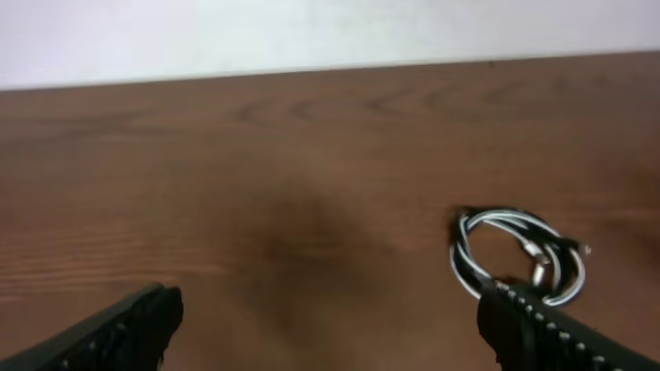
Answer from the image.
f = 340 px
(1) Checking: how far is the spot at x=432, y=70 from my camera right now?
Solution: The depth is 58.6 cm.
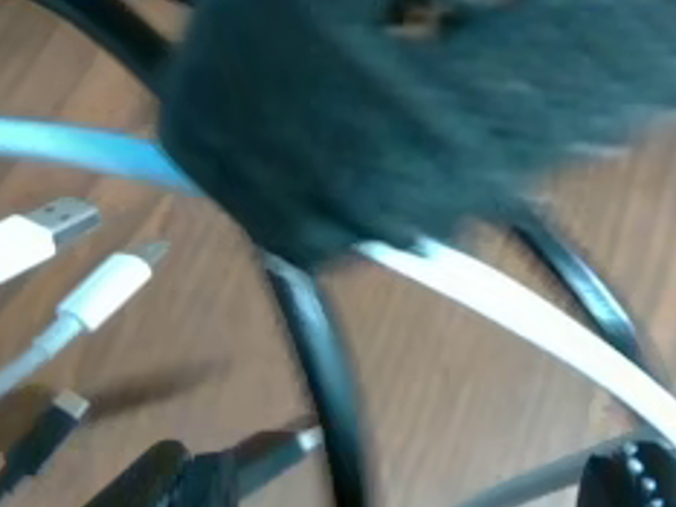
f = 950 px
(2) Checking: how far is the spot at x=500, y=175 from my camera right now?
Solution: The depth is 5.6 cm.
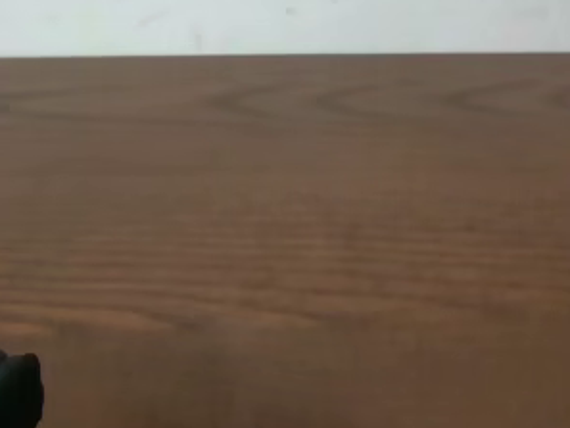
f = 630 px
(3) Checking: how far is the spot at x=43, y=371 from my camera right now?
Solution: The depth is 30.9 cm.
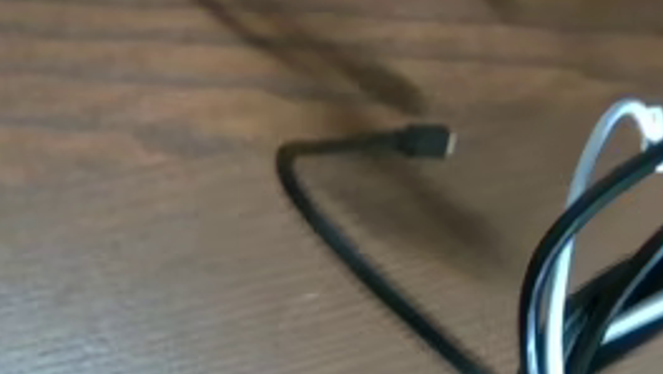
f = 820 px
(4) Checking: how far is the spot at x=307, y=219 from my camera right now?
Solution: The depth is 28.1 cm.
